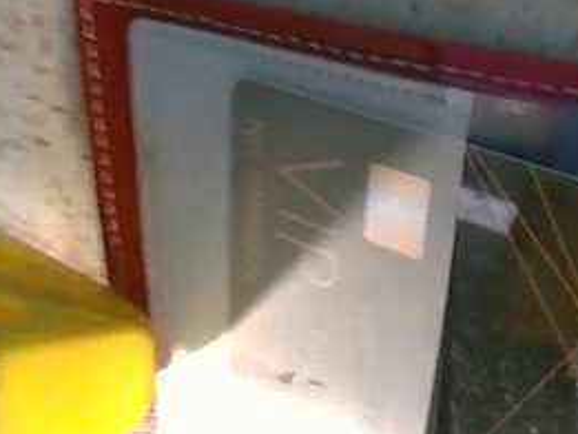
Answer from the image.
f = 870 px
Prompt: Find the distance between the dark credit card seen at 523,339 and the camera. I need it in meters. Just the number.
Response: 0.105

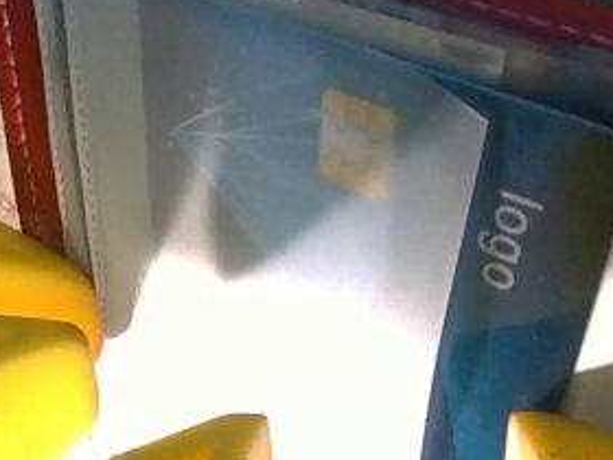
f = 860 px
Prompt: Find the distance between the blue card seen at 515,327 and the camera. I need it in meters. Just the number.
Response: 0.088

